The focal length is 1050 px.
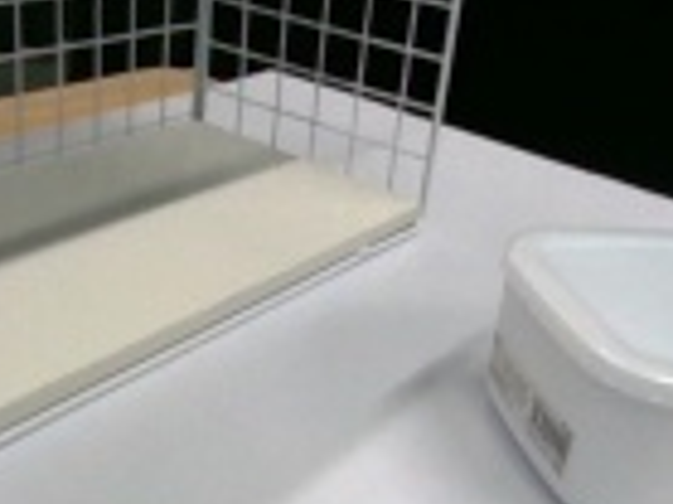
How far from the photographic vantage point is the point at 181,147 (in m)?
0.572

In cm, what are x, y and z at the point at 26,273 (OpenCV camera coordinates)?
(-12.2, 0.9, 41.6)

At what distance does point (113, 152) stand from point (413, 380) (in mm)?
224

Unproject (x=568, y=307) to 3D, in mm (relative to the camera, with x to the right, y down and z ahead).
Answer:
(75, 18, 336)

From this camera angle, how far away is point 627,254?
0.381 meters

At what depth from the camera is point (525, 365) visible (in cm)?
35.5

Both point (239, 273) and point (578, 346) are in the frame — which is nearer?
point (578, 346)

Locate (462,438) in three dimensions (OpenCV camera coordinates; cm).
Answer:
(4.6, 6.8, 37.8)

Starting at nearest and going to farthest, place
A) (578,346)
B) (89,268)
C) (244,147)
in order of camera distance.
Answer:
(578,346) → (89,268) → (244,147)

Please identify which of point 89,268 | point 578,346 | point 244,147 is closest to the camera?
point 578,346

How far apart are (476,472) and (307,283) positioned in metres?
0.141

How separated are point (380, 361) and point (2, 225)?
174 mm

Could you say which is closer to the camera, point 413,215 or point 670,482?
point 670,482

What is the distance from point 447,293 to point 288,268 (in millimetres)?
80

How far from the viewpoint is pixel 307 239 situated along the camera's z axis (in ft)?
1.591

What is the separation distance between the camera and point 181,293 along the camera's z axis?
420 mm

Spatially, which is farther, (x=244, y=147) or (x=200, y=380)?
(x=244, y=147)

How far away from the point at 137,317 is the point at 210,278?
4.4 cm

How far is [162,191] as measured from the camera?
513mm

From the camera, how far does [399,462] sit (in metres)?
0.359

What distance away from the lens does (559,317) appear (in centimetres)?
33.3

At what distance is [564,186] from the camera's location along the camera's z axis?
0.645 metres
